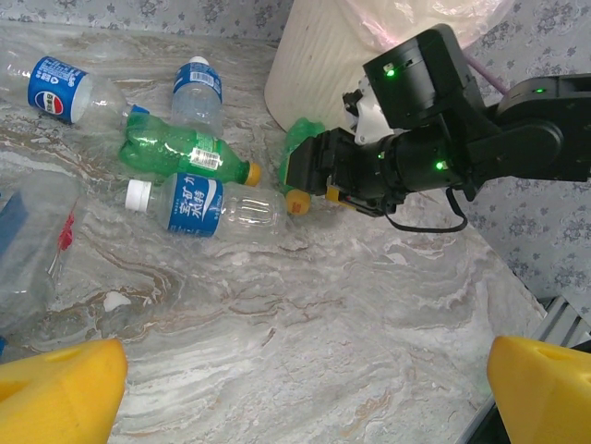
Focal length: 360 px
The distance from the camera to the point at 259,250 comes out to 0.424 m.
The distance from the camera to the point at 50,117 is 0.407 m.
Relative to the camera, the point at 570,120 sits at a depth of 0.229 m.
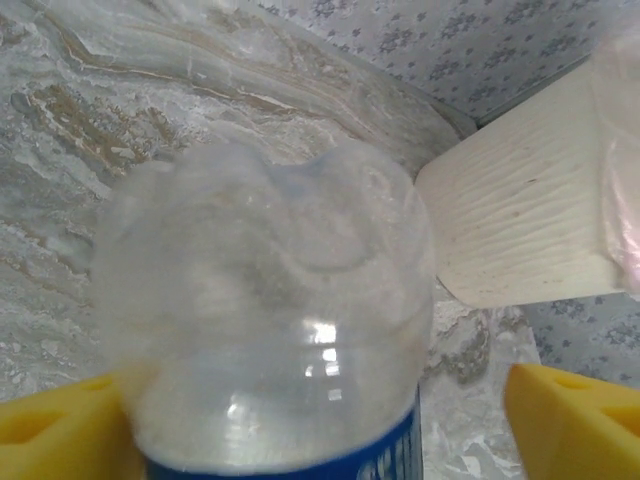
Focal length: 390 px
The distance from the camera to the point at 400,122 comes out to 0.549 m.
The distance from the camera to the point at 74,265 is 0.248 m.
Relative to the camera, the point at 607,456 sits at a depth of 0.061 m.
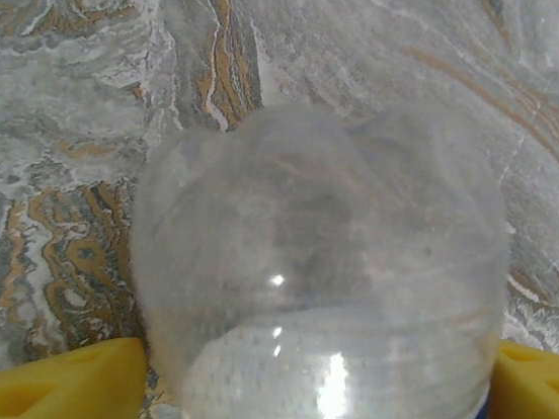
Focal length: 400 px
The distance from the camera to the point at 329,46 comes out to 0.109 m.
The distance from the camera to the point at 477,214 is 0.123 m.
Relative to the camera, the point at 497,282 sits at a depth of 0.127 m.
